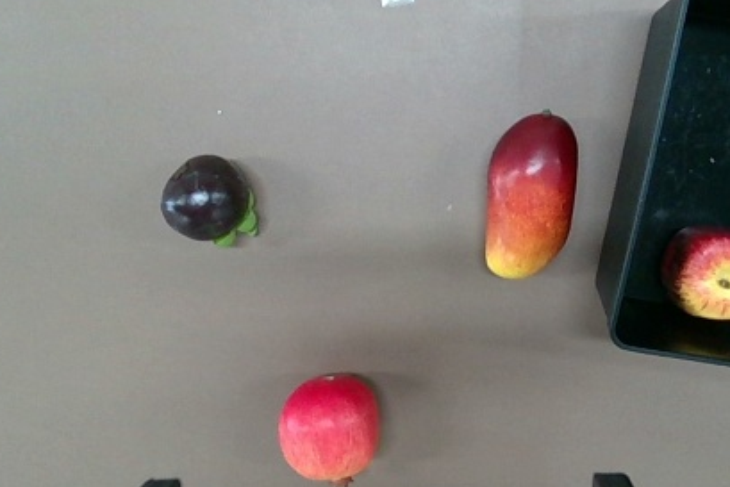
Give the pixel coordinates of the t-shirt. This photo doesn't show any t-shirt.
Give the pixel coordinates of the mango. column 534, row 193
Give a pixel on the box, and its distance along the optical axis in cm. column 645, row 136, 45 cm
